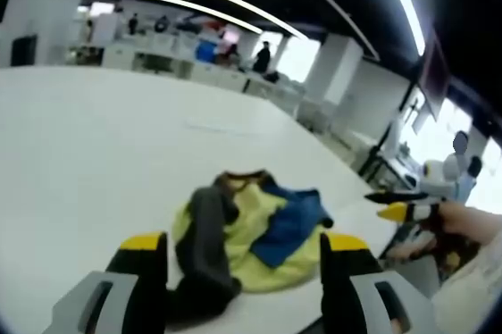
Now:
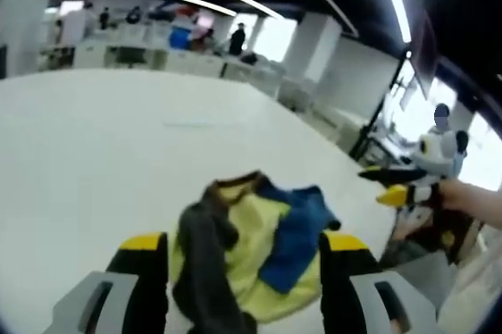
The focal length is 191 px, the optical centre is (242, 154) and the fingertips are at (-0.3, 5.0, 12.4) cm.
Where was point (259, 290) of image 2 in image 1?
[250, 261]
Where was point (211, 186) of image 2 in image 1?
[221, 175]
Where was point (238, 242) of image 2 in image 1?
[238, 218]
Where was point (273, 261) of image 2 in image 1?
[266, 240]
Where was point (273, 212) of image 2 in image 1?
[272, 202]
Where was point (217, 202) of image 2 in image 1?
[225, 187]
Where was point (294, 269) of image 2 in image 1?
[283, 248]
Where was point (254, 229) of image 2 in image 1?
[252, 209]
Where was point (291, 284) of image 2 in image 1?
[280, 261]
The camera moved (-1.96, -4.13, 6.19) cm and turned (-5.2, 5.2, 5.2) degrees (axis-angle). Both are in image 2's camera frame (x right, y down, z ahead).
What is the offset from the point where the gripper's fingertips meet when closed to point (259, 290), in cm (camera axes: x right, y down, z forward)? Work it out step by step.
In image 1: (250, 261)
Lens distortion: too large to triangulate
Depth by eye ≈ 19.9 cm
Right of the camera ≈ 2.2 cm
Down from the camera ≈ 17.5 cm
Offset = (right, down, depth) - fingertips = (2.2, 17.5, 19.9) - (-0.3, 5.0, 12.4) = (2.5, 12.5, 7.5) cm
Would the fingertips close on that exact spot? no
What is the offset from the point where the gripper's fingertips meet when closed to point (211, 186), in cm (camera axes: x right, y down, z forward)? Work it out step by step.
In image 1: (221, 175)
Lens distortion: small
With the camera's turn undone = (221, 175) rotated by (5.2, -5.2, -5.2) degrees = (205, 160)
Shift in y = 160 - 186 = -26 px
Pixels from centre = 160 - 154 = 6 px
Depth = (focal length × move down - pixels from centre × move ahead) / shift = (191 × (-4.13) - 6 × 6.19) / (-26) = (-788.83 - 37.14) / (-26) = -825.97 / (-26) = 31.8 cm
Right of the camera = (x - centre x) × depth / focal length = (211 - 242) × 31.8 / 191 = -5.2 cm
Down from the camera = (y - centre y) × depth / focal length = (186 - 154) × 31.8 / 191 = 5.3 cm
Offset = (right, down, depth) - fingertips = (-5.2, 5.3, 31.8) - (-0.3, 5.0, 12.4) = (-4.9, 0.3, 19.4) cm
Would the fingertips close on that exact spot? no
